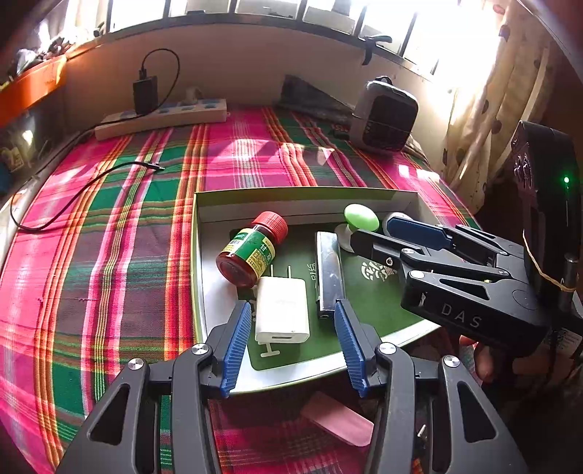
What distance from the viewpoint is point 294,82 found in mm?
386

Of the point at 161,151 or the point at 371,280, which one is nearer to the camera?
the point at 371,280

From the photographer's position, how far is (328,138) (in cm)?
36.8

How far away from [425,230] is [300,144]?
0.22m

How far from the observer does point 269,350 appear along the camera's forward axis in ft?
0.44

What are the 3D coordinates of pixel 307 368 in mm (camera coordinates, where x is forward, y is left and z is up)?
(132, -11, -79)

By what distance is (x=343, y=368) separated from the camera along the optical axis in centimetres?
10.5

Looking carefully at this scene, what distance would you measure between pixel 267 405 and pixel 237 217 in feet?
0.49

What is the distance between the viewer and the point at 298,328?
0.13m

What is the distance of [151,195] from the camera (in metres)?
0.20

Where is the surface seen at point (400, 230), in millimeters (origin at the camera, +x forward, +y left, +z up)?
(179, -95, 15)

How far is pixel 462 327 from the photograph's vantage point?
0.244 ft

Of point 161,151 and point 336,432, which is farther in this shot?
point 161,151

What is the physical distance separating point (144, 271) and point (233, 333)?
11.1 centimetres

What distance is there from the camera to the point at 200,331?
109 millimetres

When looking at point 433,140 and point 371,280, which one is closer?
point 371,280

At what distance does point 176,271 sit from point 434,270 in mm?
173

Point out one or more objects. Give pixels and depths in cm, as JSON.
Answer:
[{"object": "white charger", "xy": [282, 313], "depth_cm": 13.3}, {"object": "green-lined box", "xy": [204, 255], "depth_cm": 16.9}, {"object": "red-capped bottle", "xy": [251, 251], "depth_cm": 14.4}]
